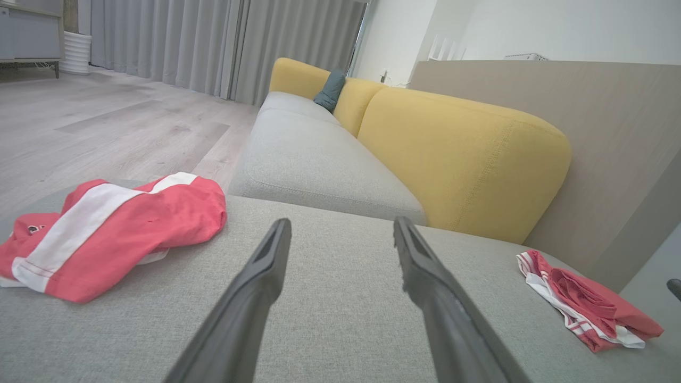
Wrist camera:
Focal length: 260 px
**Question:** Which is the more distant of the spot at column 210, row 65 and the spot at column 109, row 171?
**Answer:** The spot at column 210, row 65

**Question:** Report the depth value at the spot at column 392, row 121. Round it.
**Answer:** 1.2m

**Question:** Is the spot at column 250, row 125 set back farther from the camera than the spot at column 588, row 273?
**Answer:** Yes

